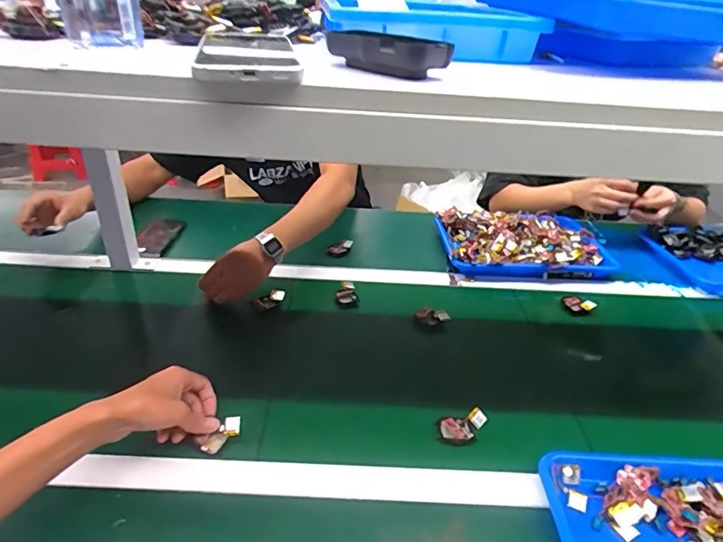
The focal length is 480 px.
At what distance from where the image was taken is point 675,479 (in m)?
0.55

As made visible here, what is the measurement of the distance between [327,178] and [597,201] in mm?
577

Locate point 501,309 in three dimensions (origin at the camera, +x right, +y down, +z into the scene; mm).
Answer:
(266, 72, 917)

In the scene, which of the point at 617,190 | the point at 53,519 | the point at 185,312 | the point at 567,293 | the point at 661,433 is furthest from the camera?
the point at 617,190

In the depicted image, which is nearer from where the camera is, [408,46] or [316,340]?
[408,46]

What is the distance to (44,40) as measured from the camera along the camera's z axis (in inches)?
17.79

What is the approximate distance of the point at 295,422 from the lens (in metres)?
0.62

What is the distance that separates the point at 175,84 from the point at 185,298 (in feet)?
1.86

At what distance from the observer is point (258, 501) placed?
517 mm

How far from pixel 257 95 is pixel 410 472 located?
0.43 meters

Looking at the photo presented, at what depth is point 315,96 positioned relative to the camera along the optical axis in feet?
1.15

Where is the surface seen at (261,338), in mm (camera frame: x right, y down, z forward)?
(-161, 108, 780)

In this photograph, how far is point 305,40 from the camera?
55.5 centimetres

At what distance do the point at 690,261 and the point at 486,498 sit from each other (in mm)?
762

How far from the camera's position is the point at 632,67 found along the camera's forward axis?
545mm

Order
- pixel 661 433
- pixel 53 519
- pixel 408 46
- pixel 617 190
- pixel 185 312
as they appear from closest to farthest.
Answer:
pixel 408 46, pixel 53 519, pixel 661 433, pixel 185 312, pixel 617 190

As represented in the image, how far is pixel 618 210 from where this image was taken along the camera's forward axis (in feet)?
3.35

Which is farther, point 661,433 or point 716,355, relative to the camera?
point 716,355

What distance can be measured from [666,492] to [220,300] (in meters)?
0.65

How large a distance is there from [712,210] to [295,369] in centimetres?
118.6

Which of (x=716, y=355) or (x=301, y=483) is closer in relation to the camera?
(x=301, y=483)

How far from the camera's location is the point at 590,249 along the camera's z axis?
3.204 ft

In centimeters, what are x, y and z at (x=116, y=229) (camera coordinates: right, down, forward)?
(-54.2, -9.3, 107.1)
